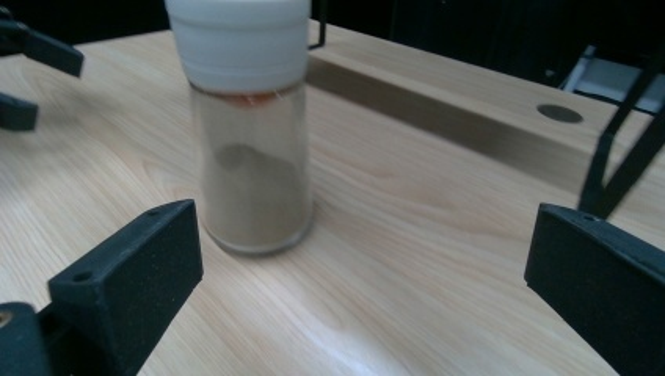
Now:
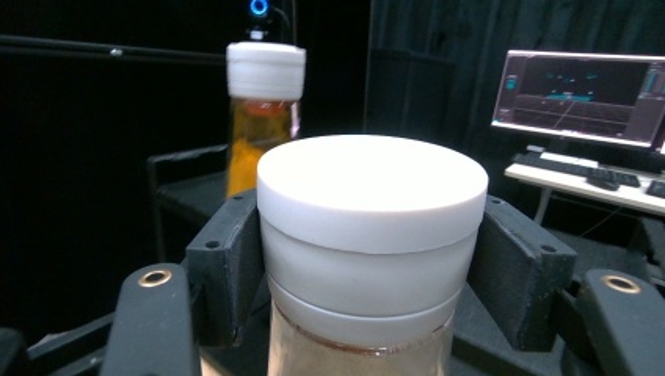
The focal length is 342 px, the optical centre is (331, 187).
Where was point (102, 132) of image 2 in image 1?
out of view
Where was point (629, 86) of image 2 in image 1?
out of view
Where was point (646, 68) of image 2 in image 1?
out of view
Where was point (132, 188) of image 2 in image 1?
out of view
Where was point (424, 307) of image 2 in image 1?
moved
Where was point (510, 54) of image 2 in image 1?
out of view
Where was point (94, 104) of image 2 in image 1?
out of view
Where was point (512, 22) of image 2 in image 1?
out of view
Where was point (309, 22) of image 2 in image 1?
out of view
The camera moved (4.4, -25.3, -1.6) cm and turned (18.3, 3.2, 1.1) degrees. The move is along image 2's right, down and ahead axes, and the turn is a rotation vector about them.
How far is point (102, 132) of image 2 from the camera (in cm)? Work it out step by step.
In image 1: out of view, so can't triangulate
Estimated depth ≈ 93.5 cm
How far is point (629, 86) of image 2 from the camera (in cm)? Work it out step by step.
In image 1: out of view, so can't triangulate
Estimated depth ≈ 130.5 cm
